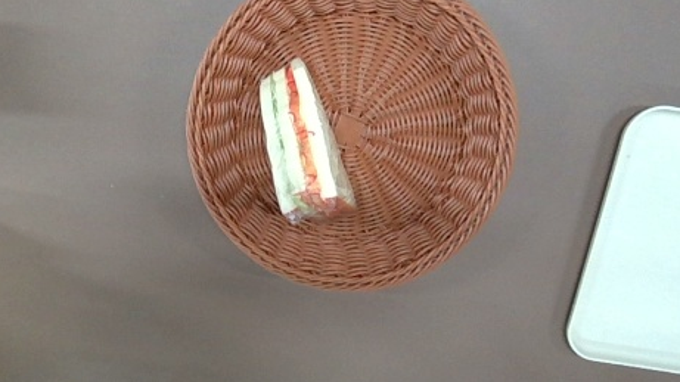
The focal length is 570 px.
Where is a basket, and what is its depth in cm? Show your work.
Position in the image: (443, 78)
Opposite edges: (186, 125), (515, 125)
Size in pixels = 515 - 186 = 329 px
Real size: about 29.0 cm
Depth = focal length * real size / size in pixels = 570 * 29.0 / 329 = 50.2 cm
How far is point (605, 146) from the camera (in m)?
0.55
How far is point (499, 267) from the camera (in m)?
0.59
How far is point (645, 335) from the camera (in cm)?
59.2
